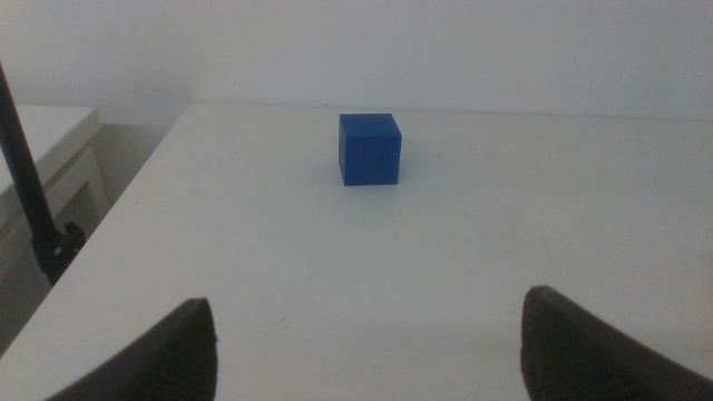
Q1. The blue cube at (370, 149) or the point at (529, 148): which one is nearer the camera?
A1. The blue cube at (370, 149)

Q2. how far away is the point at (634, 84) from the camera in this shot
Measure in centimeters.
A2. About 60.6cm

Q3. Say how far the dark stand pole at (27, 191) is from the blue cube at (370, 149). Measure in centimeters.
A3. About 29.7cm

